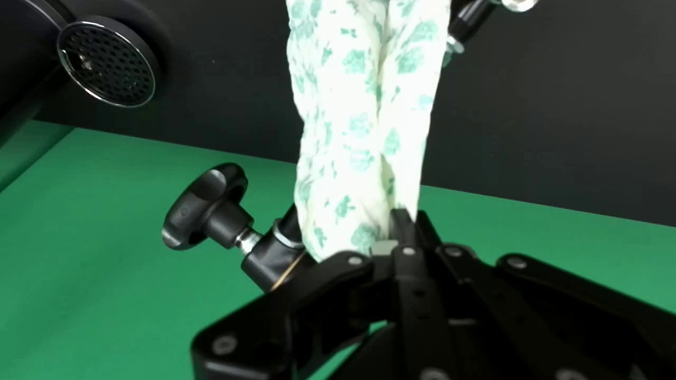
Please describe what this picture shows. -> A black mechanical gripper holds a white fabric with a green leafy pattern above a green surface, with a black knob and a dark panel nearby.
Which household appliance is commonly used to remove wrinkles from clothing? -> An iron
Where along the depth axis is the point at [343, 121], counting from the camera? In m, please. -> 0.164 metres
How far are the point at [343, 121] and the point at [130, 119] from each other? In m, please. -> 0.409 metres
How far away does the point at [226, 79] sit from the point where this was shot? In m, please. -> 0.418 metres
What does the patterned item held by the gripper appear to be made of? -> It appears to be made of thin fabric.
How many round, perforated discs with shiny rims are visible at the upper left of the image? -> One
